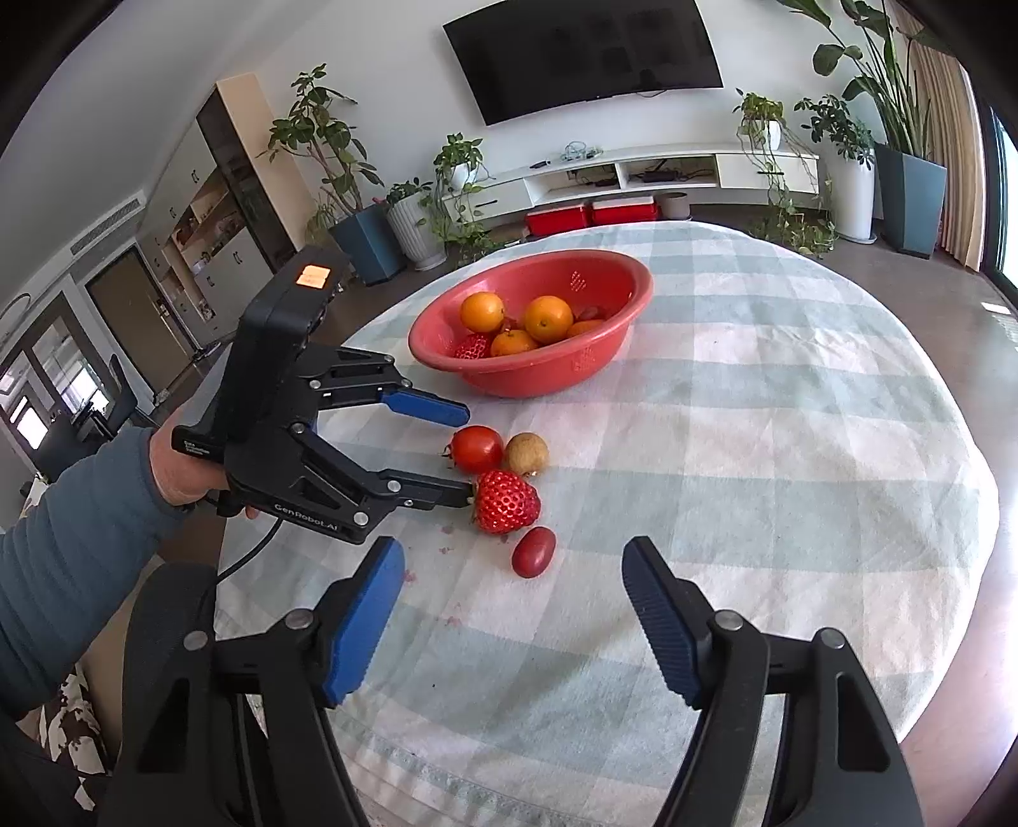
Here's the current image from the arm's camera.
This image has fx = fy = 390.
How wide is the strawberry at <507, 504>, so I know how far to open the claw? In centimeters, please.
approx. 3.5 cm
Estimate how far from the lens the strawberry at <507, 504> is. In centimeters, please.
approx. 20.0 cm
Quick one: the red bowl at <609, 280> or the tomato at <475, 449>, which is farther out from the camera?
the red bowl
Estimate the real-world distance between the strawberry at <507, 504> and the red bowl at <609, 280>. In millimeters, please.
approx. 222 mm
